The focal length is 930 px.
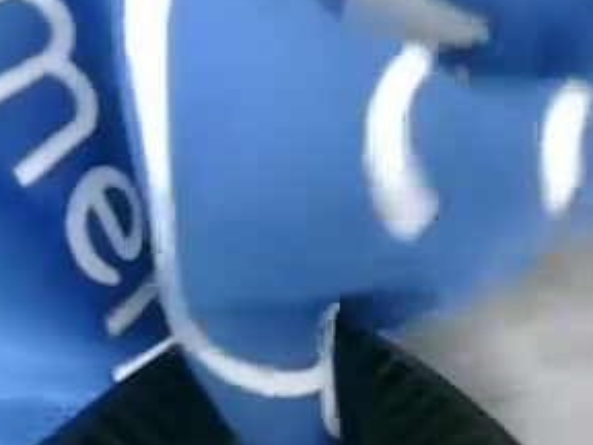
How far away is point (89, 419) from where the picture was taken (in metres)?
0.106

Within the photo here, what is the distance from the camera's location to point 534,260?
0.394 ft

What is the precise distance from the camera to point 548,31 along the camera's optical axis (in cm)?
9.8

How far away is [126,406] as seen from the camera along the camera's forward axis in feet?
0.358

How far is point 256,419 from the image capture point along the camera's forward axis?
113 millimetres

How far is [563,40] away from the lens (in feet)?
0.321

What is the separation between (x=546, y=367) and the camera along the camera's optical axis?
0.429 ft

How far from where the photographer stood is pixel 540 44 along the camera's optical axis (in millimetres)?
99

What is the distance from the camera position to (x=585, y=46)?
0.320 feet

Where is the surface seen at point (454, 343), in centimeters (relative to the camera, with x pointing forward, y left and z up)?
(12.9, -2.2, -1.7)

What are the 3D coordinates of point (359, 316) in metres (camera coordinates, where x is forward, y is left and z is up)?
(0.121, -0.008, -0.012)
